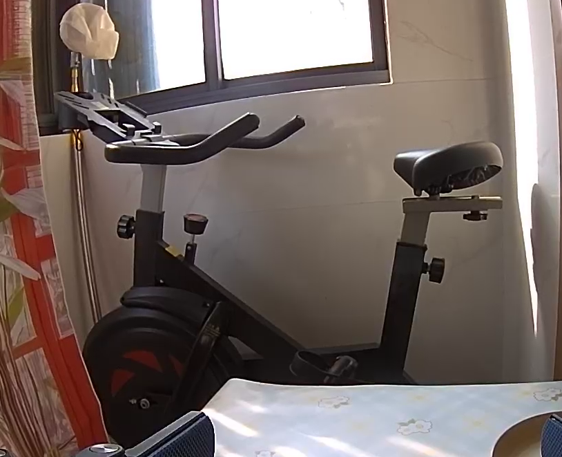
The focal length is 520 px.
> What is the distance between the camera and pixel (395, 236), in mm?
Maybe 1304 millimeters.
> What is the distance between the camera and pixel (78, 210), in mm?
Maybe 1438 millimeters.
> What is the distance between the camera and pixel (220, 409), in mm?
Maybe 731 millimeters.
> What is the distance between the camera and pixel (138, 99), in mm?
Maybe 1518 millimeters.
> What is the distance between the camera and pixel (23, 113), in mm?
Maybe 828 millimeters.
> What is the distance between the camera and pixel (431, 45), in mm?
Maybe 1199 millimeters.
